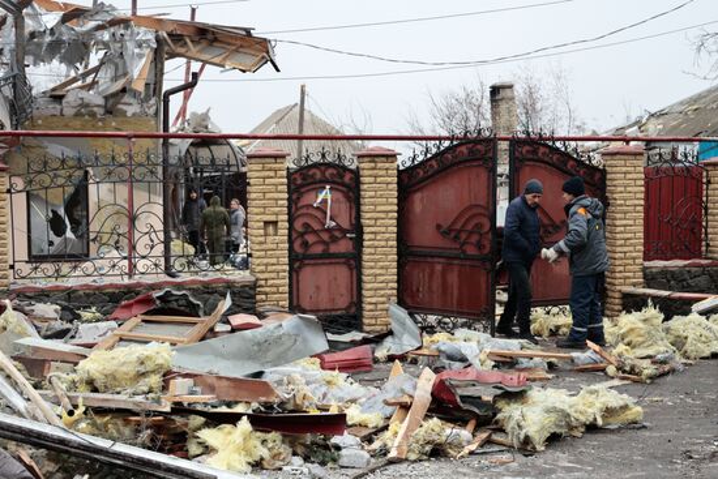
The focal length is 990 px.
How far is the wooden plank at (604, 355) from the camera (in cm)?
927.7
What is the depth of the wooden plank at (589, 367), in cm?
925.8
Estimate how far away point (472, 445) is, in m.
6.734
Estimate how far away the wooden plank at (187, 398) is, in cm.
678.1
